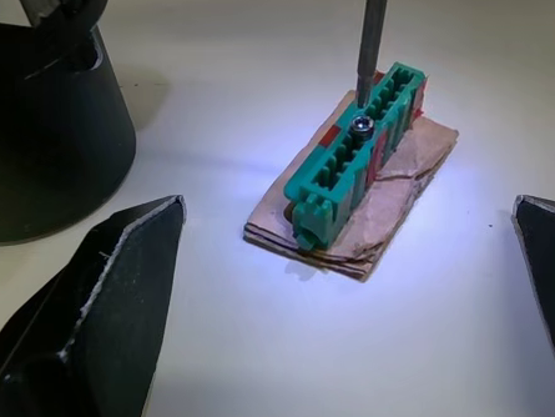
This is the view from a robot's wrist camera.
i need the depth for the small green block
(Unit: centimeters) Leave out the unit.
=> 9.7
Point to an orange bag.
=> no orange bag in this image
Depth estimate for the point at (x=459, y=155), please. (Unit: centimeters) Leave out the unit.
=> 11.5
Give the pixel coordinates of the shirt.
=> no shirt visible
